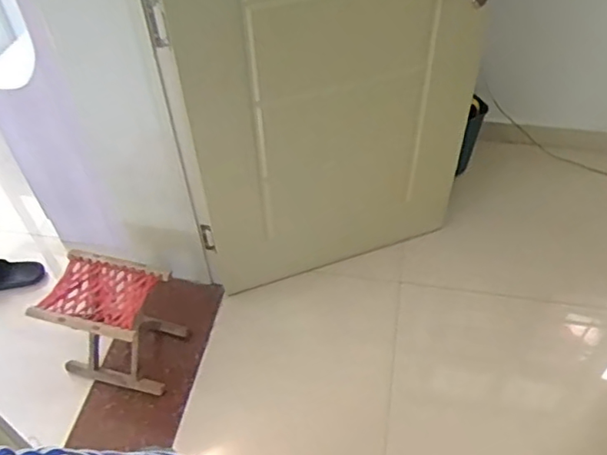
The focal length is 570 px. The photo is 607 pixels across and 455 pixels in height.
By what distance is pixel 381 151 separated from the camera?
5.600ft

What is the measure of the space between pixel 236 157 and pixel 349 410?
0.81m

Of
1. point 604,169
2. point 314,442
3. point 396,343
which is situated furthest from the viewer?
point 604,169

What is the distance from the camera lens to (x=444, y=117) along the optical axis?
1663mm

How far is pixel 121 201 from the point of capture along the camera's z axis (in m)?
1.95

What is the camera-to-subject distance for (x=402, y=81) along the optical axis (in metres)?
1.55

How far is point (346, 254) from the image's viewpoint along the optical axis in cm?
197.1

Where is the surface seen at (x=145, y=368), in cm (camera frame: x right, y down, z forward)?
(-48.0, 42.9, 174.2)

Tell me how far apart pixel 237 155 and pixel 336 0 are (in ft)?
1.78

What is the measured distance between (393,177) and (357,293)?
0.40 meters

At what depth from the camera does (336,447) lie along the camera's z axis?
5.260 feet

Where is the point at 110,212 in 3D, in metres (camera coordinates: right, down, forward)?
(-0.669, -0.052, 1.983)

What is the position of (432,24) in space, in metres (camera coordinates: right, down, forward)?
(0.324, -0.506, 1.432)

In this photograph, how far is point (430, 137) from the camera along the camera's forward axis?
5.589 ft

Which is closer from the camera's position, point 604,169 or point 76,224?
point 76,224

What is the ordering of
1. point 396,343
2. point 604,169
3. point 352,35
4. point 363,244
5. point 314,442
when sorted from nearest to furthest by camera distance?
point 352,35 < point 314,442 < point 396,343 < point 363,244 < point 604,169

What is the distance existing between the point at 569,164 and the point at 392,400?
133.7cm

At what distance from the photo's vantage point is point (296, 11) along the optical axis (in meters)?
1.30

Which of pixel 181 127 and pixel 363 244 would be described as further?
pixel 363 244

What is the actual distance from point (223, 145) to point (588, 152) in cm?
154.1

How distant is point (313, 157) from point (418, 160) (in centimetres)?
33.0

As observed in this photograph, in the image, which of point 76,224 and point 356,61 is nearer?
point 356,61

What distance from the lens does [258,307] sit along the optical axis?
188.9 centimetres
